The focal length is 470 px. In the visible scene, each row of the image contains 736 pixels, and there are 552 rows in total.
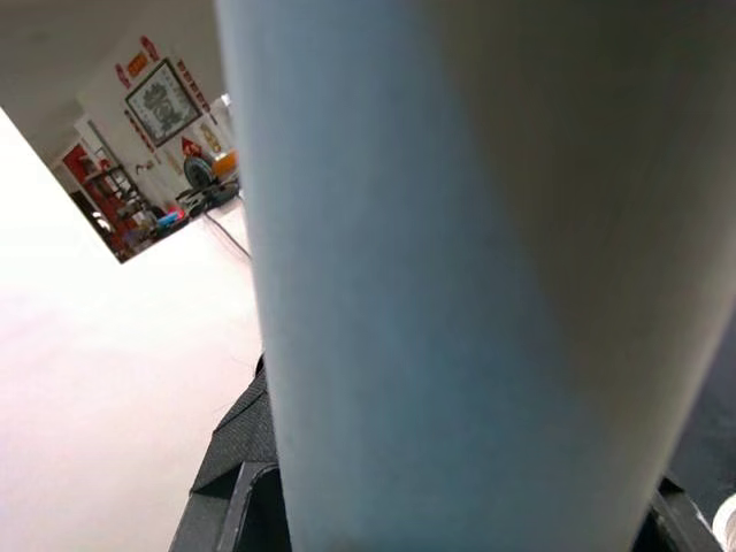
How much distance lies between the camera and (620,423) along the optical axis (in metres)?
0.056

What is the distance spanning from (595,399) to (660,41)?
0.124 feet

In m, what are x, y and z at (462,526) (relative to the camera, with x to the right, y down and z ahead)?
(0.012, 0.034, 0.061)

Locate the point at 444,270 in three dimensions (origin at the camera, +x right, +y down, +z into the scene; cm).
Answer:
(0.8, 0.0, 4.9)

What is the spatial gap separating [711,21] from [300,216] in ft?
0.148

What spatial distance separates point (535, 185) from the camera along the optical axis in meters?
0.045

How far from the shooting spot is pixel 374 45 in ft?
0.148

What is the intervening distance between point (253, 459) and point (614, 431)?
1.96 inches

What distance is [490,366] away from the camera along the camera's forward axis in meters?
0.052

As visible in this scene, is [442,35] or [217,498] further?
[217,498]

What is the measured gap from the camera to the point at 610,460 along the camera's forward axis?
0.058m

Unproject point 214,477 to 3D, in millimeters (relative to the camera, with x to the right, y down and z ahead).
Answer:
(-23, 31, 69)

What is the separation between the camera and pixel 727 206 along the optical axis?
0.051 metres

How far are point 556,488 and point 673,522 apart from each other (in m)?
0.022

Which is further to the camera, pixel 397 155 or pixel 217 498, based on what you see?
pixel 217 498

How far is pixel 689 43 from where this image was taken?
4.4 cm

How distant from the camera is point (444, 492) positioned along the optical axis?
0.194 feet

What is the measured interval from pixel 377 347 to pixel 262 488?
32 millimetres

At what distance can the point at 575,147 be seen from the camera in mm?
45

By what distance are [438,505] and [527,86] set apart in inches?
2.00
